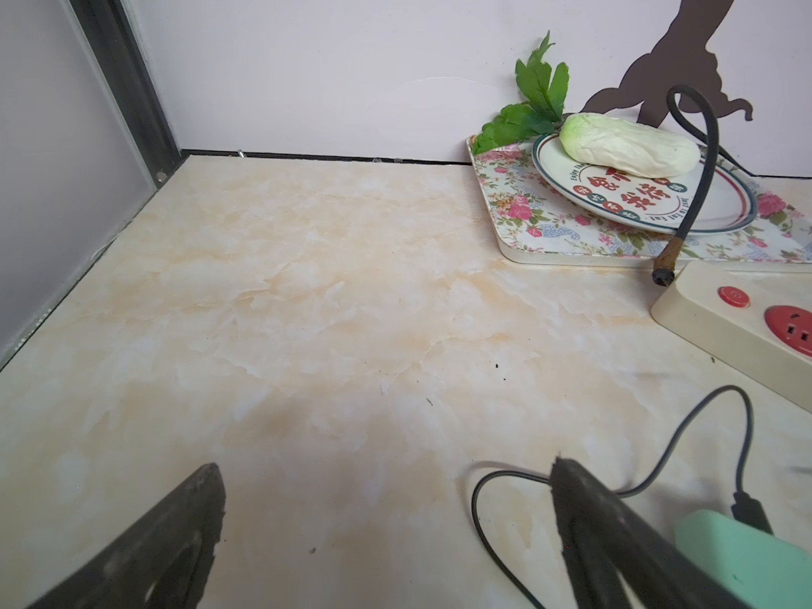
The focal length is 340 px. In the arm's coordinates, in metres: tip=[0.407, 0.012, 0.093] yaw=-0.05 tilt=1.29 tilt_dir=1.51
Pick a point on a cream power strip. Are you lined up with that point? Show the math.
Cream power strip: pixel (759, 343)
Where the gripper would land if lowered straight down: (377, 557)
Error right in the picture: about 0.230 m
Error up in the picture: about 0.095 m
Picture right, in the arm's axes = (cos(yaw), sin(yaw)) = (cos(-0.05), sin(-0.05)) = (0.999, -0.050)
Picture up, in the arm's axes = (-sin(yaw), cos(yaw)) = (0.050, 0.999)
Move = error right * picture right + error up * picture up = 0.230 * (0.999, -0.050) + 0.095 * (0.050, 0.999) = (0.235, 0.083) m
Target = tip + move = (0.407, 0.012) + (0.235, 0.083) = (0.642, 0.095) m
Length of the move = sqrt(0.235^2 + 0.083^2) = 0.249 m
Lined up (within 0.02 m)? 0.249 >= 0.02, so no
